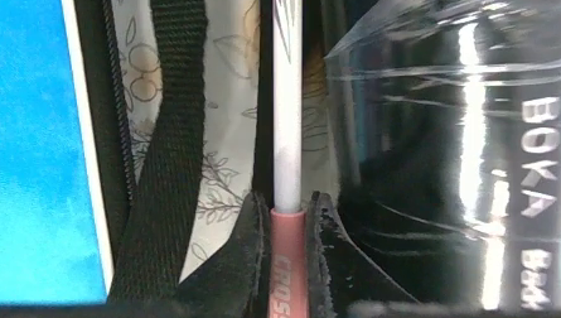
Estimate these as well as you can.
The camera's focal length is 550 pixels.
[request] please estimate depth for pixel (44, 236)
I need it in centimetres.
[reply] 15.0 centimetres.
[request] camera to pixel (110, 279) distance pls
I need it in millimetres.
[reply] 152 millimetres.
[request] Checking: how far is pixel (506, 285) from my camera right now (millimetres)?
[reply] 131 millimetres.
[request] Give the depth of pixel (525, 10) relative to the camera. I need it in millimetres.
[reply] 114 millimetres.
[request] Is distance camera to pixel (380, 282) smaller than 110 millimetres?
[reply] Yes.
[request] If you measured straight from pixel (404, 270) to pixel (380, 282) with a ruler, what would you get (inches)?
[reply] 2.0 inches.
